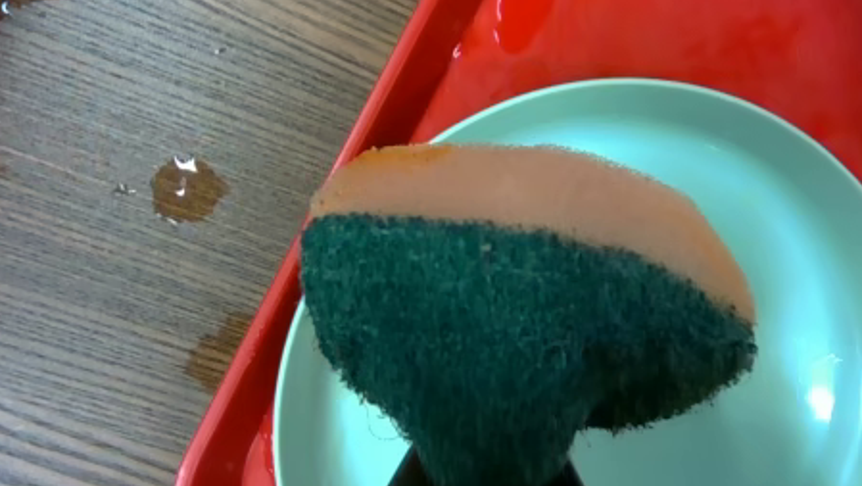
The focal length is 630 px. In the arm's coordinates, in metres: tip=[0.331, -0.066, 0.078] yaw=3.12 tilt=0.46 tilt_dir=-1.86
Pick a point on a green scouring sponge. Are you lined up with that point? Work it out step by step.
Green scouring sponge: pixel (530, 302)
Spot straight below the gripper: (485, 445)
Gap right in the image ≈ 0.001 m
Gap up in the image ≈ 0.026 m
Image right, in the arm's axes = (cos(yaw), sin(yaw)) = (cos(3.12), sin(3.12)) = (-1.000, 0.022)
Image up, in the arm's axes = (-sin(yaw), cos(yaw)) = (-0.022, -1.000)
Move = gap right * image right + gap up * image up = 0.001 * (-1.000, 0.022) + 0.026 * (-0.022, -1.000) = (-0.002, -0.026) m
Goal = tip + move = (0.331, -0.066) + (-0.002, -0.026) = (0.329, -0.092) m
Distance to move = sqrt((-0.002)^2 + (-0.026)^2) = 0.026 m
Lined up (within 0.02 m)? 0.026 >= 0.02, so no
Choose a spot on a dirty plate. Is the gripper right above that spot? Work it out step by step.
Dirty plate: pixel (778, 481)
Spot straight below the gripper: (485, 445)
Gap right in the image ≈ 0.105 m
Gap up in the image ≈ -0.048 m
Image right, in the arm's axes = (cos(yaw), sin(yaw)) = (cos(3.12), sin(3.12)) = (-1.000, 0.022)
Image up, in the arm's axes = (-sin(yaw), cos(yaw)) = (-0.022, -1.000)
Move = gap right * image right + gap up * image up = 0.105 * (-1.000, 0.022) + (-0.048) * (-0.022, -1.000) = (-0.104, 0.050) m
Goal = tip + move = (0.331, -0.066) + (-0.104, 0.050) = (0.227, -0.016) m
Distance to move = sqrt((-0.104)^2 + 0.050^2) = 0.115 m
Lined up (within 0.02 m)? 0.115 >= 0.02, so no
